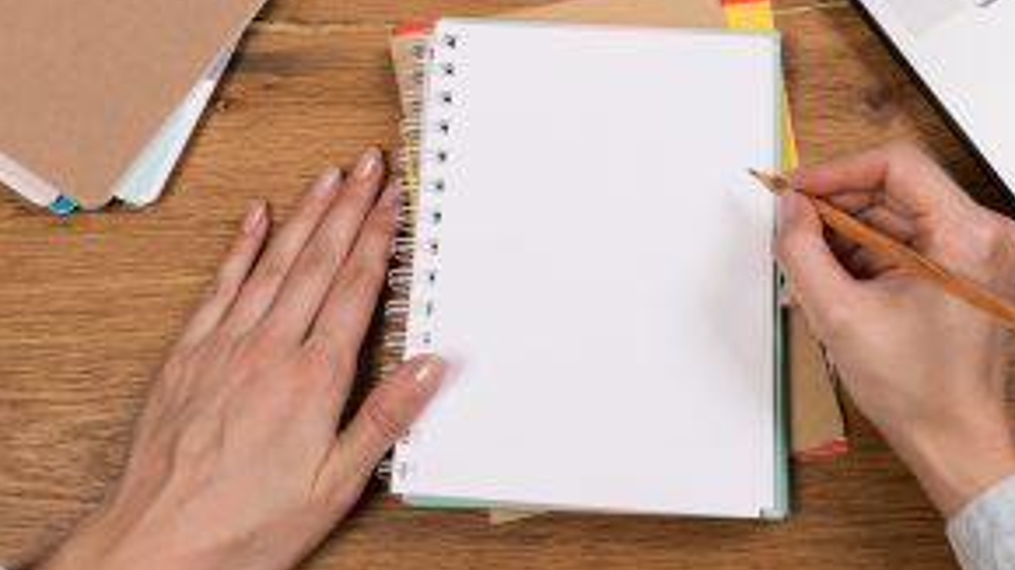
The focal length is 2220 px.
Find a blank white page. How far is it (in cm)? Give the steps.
Location: (596, 271)
Edges: (589, 29), (607, 508)
Apparent size = sqrt((607 - 589)**2 + (508 - 29)**2) = 479 px
Physical size ~ 21.5 cm
Depth = focal length * physical size / apparent size = 2220 * 21.5 / 479 = 99.6 cm
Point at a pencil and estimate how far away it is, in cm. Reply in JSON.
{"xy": [936, 274], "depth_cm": 91.5}
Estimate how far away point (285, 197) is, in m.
1.034
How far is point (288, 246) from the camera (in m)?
1.017
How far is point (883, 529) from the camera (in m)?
0.978
